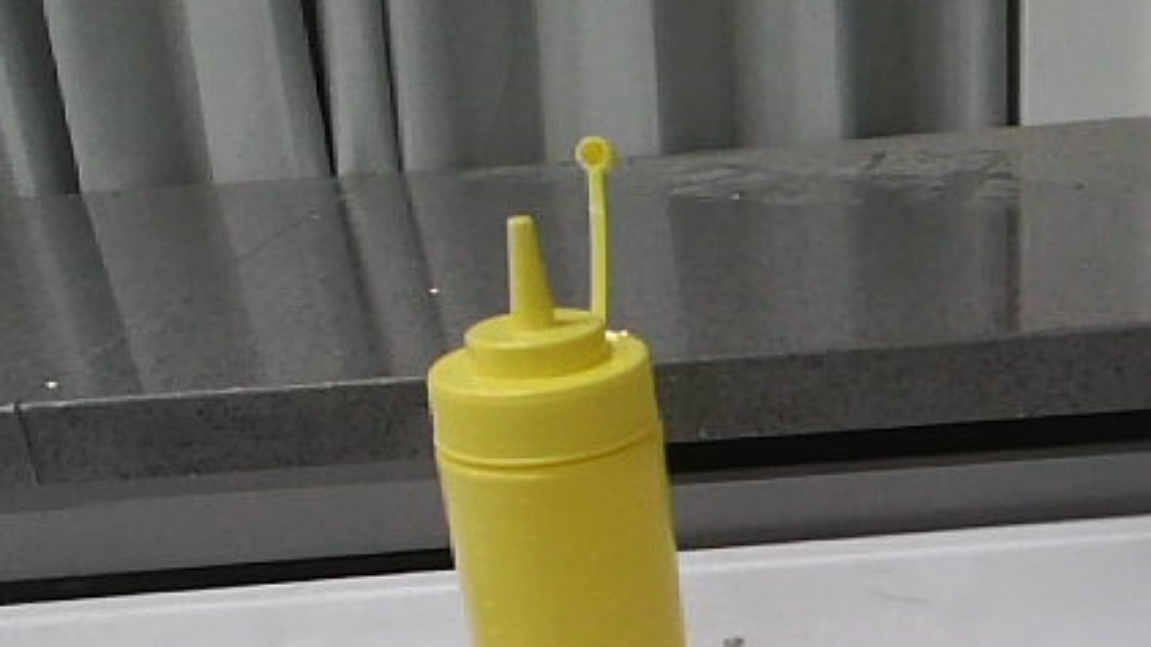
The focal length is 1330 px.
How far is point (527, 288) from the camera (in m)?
0.347
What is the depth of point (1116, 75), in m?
1.082
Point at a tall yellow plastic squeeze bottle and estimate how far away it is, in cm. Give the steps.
Location: (546, 399)
Endpoints: (454, 546), (669, 510)
Size in pixels = √((669 - 454)² + (546 - 510)²) = 218 px
Actual size ≈ 5.9 cm
Depth = focal length · actual size / size in pixels = 1330 · 5.9 / 218 = 36.0 cm
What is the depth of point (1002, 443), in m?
0.604
